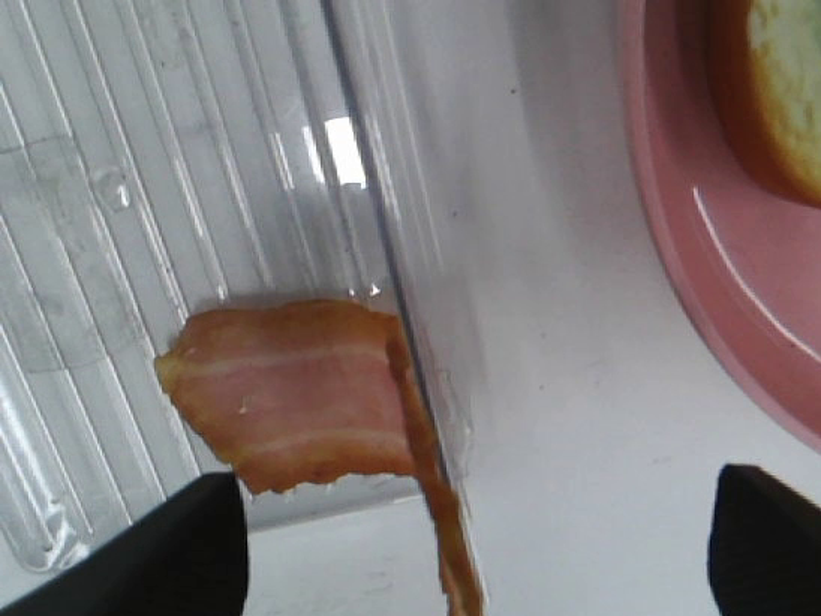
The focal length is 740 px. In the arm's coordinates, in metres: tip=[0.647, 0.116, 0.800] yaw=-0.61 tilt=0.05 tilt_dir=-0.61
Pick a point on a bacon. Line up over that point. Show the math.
Bacon: pixel (301, 393)
Going straight down, the gripper lands at: (476, 521)
Gap right in the picture ≈ -0.039 m
Gap up in the picture ≈ -0.008 m, ignoring height (the point only appears above the landing spot because of the viewpoint)
Picture right, in the arm's axes = (cos(yaw), sin(yaw)) = (cos(-0.61), sin(-0.61)) = (0.820, -0.573)
Picture up, in the arm's axes = (-sin(yaw), cos(yaw)) = (0.573, 0.820)
Move = gap right × picture right + gap up × picture up = -0.039 × (0.820, -0.573) + (-0.008) × (0.573, 0.820) = (-0.037, 0.016) m
New position = tip + move = (0.647, 0.116) + (-0.037, 0.016) = (0.610, 0.132) m
Distance to move = √((-0.037)² + 0.016²) = 0.040 m
Lined up to begin with (within 0.02 m)? 0.040 ≥ 0.02, so no
